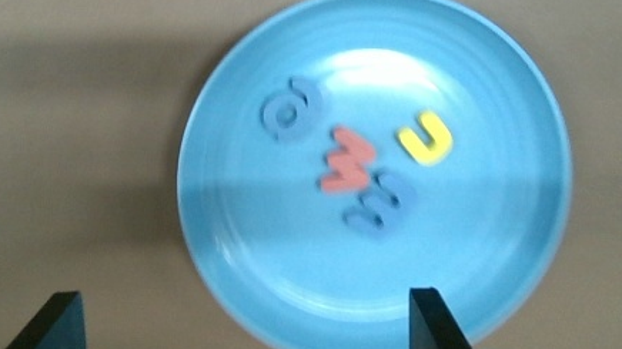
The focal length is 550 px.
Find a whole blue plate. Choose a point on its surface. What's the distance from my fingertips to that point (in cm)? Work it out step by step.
Where the fingertips would meet: at (248, 297), depth ≈ 16.4 cm
Whole blue plate: at (251, 221), depth ≈ 29.3 cm
Ahead = object depth - fingertip depth = 29.3 - 16.4 = 12.9 cm
Right of the fingertips ≈ -0.7 cm
Down from the fingertips ≈ 0.7 cm
Total distance = sqrt(ahead^2 + right^2 + down^2) = sqrt(12.9^2 + (-0.7)^2 + 0.7^2) = 12.9 cm
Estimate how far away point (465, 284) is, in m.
0.295
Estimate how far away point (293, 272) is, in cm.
29.8
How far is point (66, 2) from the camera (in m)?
0.282
